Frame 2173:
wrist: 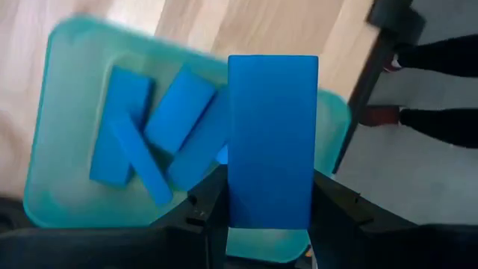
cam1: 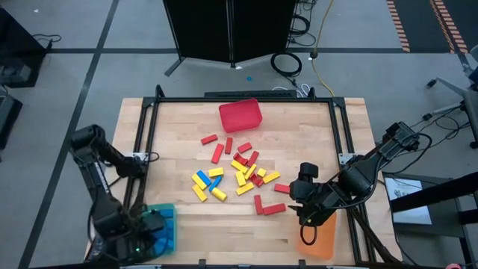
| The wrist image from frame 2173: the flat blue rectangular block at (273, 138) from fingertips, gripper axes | Right by 0.1 cm; up by 2.6 cm; back by 1.9 cm |
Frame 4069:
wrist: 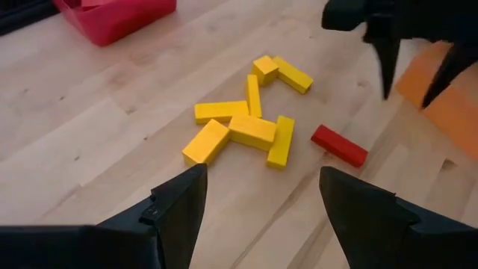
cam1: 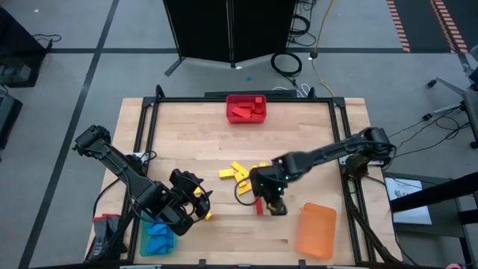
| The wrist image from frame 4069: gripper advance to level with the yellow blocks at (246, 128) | 20.3 cm |
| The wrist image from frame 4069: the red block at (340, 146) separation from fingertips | 25.7 cm |
